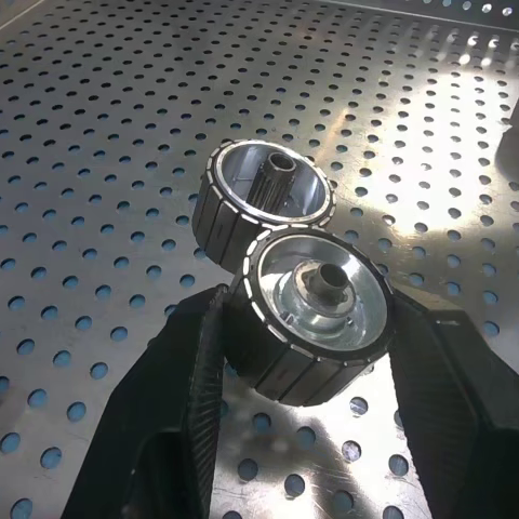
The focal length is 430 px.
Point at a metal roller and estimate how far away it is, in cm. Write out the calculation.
Pixel: (261, 186)
Edge pixels: (193, 226), (313, 164)
Span in the image = sqrt((313 - 193)^2 + (226 - 164)^2) = 135 px
True span: about 4.4 cm
Depth = focal length * true span / span in the image = 430 * 4.4 / 135 = 14.0 cm
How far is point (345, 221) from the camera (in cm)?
20.7
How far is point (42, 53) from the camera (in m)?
0.300
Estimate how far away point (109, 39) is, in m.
0.315
